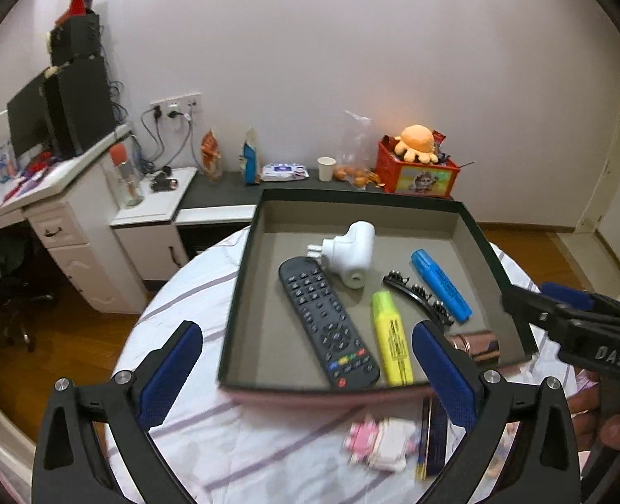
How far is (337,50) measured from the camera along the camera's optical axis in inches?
30.05

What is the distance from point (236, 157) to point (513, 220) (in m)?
1.960

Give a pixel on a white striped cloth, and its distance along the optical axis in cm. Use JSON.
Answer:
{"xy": [196, 308], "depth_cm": 24.6}

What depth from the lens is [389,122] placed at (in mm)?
990

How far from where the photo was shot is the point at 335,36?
71.6 centimetres

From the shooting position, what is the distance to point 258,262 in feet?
0.944

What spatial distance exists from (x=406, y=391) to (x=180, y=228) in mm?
917

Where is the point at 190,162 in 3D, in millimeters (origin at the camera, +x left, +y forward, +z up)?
(554, 1037, 418)

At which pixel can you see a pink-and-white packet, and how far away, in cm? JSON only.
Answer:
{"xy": [379, 444], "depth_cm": 14.6}

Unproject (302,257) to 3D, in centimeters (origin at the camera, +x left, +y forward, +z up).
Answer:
(0.8, 27.6, -0.6)

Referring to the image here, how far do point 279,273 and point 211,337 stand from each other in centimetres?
9.6

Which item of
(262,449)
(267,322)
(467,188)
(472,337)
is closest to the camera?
(262,449)

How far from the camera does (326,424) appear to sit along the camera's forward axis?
17.5cm

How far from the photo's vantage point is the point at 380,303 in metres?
0.240

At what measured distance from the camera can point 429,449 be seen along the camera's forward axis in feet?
0.474

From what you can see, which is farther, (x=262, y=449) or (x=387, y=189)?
(x=387, y=189)

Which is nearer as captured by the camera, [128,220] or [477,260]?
[477,260]

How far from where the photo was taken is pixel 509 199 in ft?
4.432

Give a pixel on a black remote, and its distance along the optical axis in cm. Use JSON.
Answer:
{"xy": [330, 322], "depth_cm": 22.5}

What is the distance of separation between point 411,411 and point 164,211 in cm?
94.4

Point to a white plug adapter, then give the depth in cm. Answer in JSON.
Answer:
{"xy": [350, 252], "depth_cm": 24.5}
